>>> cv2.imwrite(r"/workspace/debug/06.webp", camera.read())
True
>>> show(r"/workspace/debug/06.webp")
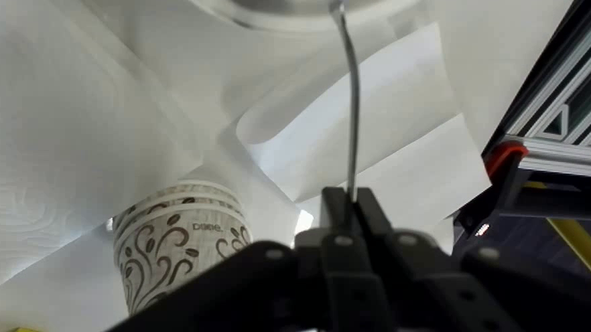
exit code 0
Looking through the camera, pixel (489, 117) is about 33.6 cm away.
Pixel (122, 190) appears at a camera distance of 26.3 cm.
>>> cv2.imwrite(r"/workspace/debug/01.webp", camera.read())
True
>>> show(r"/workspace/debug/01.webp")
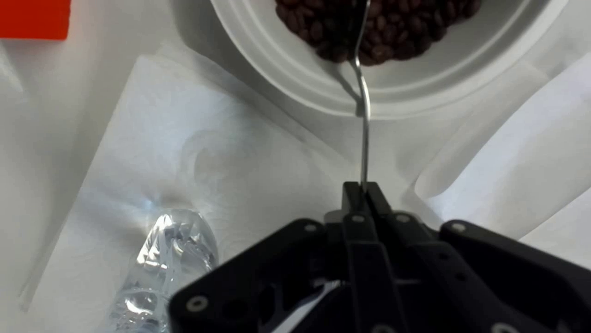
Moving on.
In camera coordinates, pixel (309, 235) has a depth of 11.5 cm.
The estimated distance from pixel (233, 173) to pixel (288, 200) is 4.2 cm.
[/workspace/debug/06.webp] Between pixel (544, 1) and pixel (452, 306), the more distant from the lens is pixel (544, 1).
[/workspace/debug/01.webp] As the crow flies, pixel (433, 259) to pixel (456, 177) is 13.8 cm.
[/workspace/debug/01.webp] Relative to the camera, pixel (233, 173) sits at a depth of 23.4 cm.
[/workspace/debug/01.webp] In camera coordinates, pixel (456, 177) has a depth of 21.7 cm.
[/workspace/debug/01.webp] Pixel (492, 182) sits 22.3 cm from the camera.
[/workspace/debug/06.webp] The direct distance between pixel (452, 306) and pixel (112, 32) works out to 19.5 cm.
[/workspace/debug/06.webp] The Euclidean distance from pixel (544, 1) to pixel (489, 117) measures 7.8 cm.
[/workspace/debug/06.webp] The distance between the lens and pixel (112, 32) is 22.5 cm.
